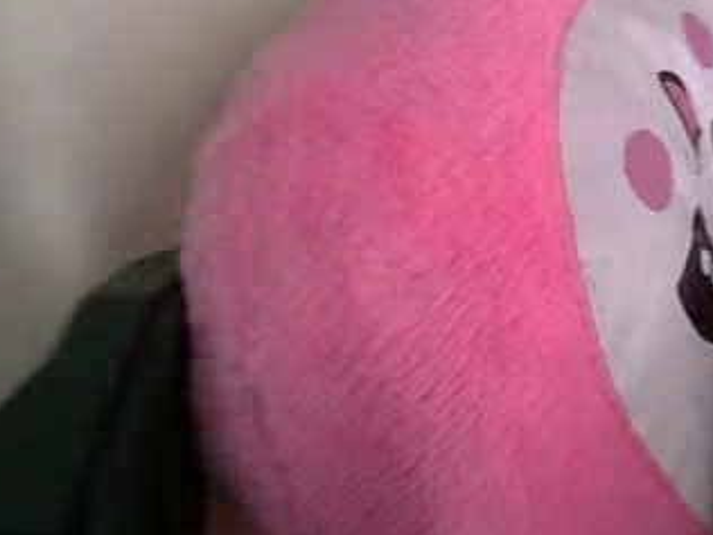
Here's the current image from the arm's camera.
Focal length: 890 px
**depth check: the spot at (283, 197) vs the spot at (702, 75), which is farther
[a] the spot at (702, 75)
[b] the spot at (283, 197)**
[a] the spot at (702, 75)

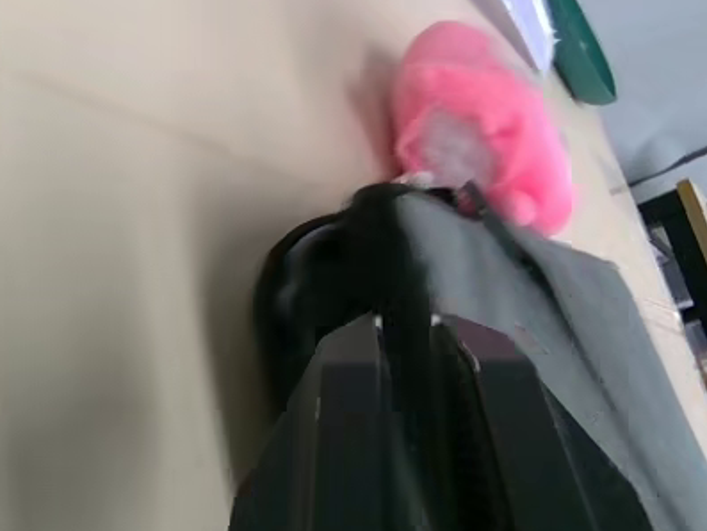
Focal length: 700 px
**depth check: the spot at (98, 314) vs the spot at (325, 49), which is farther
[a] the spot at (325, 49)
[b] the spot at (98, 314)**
[a] the spot at (325, 49)

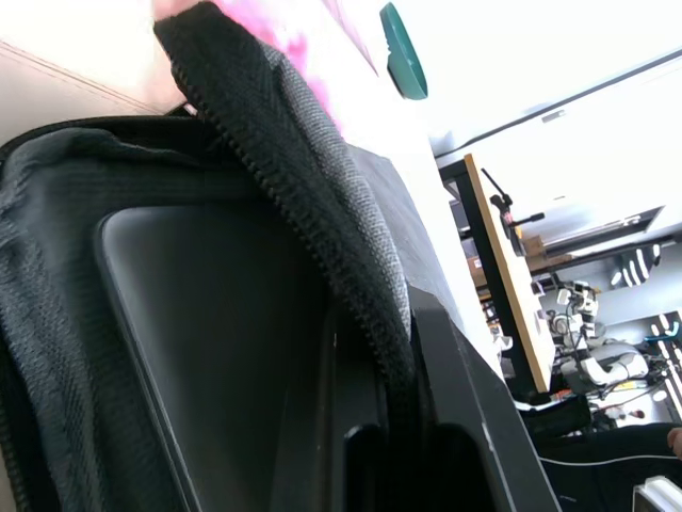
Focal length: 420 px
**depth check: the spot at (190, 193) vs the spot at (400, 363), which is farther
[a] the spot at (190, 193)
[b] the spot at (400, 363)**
[a] the spot at (190, 193)

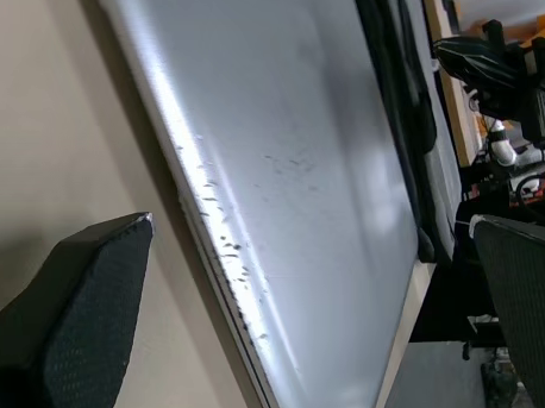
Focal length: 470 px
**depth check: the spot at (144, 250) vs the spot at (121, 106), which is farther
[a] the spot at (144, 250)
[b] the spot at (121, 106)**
[b] the spot at (121, 106)

